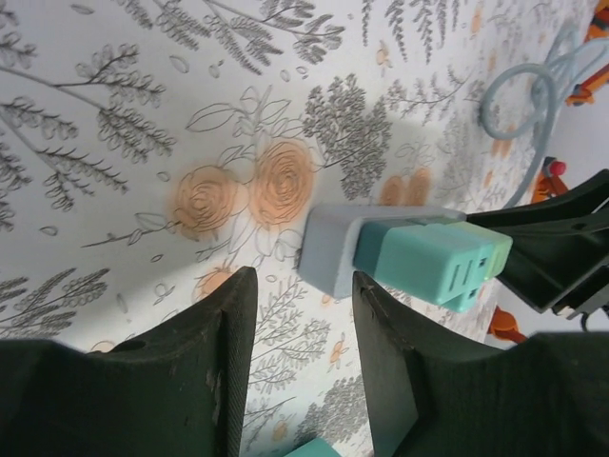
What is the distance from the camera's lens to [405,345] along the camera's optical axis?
74 millimetres

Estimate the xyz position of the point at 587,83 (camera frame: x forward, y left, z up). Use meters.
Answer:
(0.624, -0.485, 0.247)

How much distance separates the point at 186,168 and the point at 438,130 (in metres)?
0.211

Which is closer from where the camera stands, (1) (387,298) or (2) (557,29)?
(1) (387,298)

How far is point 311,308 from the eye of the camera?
8.74 inches

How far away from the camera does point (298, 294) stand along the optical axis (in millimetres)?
207

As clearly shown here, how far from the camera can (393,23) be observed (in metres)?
0.197

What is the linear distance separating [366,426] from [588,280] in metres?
0.230

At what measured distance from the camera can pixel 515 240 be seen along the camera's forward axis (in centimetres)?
26.7

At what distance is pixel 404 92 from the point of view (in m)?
0.226

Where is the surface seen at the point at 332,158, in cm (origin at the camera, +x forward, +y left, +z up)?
(19.4, -1.6, 3.7)

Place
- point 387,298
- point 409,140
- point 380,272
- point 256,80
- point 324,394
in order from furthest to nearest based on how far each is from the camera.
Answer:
point 324,394, point 409,140, point 380,272, point 256,80, point 387,298

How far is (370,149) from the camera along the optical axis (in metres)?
0.217

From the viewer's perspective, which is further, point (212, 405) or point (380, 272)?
point (380, 272)

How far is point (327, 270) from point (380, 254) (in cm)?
2.8

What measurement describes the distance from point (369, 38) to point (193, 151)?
11.4 cm

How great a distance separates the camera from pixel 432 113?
0.262 meters
